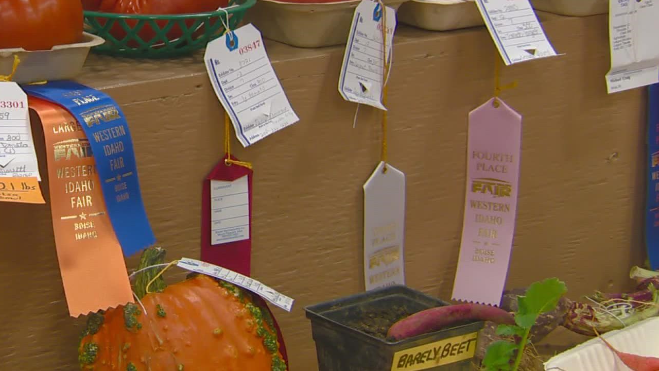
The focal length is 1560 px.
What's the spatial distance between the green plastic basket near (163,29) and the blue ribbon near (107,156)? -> 0.15 m.
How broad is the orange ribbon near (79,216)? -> 0.04 m.
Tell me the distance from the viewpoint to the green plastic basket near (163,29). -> 1.37 m.
